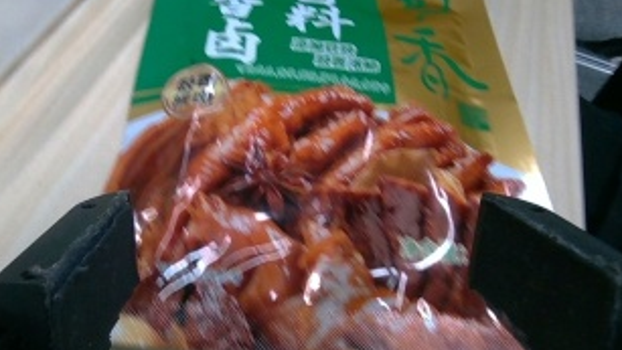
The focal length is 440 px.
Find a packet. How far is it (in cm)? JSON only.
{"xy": [327, 132], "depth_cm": 16.2}
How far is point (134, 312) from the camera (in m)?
0.134
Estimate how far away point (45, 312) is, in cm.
6.2
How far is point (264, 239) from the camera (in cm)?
14.2
